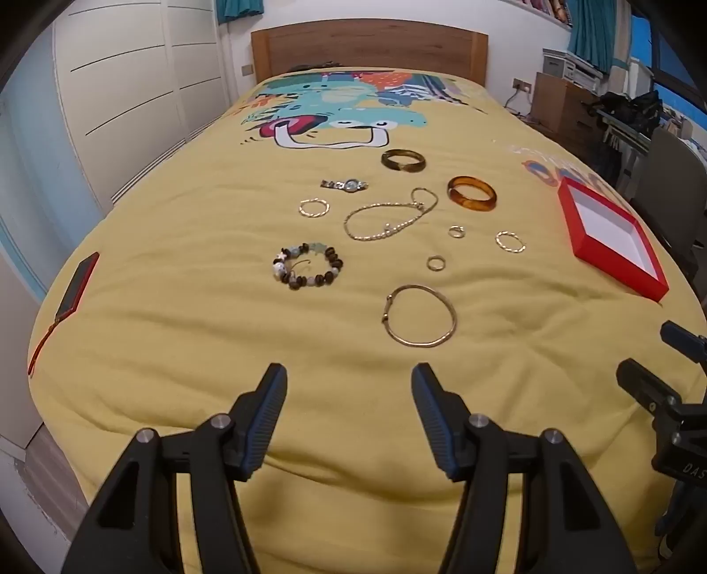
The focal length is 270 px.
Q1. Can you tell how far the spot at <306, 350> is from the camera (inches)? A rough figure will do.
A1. Roughly 9 inches from the viewpoint.

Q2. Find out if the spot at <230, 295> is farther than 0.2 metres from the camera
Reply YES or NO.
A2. YES

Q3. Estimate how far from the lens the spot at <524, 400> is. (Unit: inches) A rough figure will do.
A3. It's about 7 inches away.

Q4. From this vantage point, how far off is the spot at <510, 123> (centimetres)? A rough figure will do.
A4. Close to 76 centimetres.

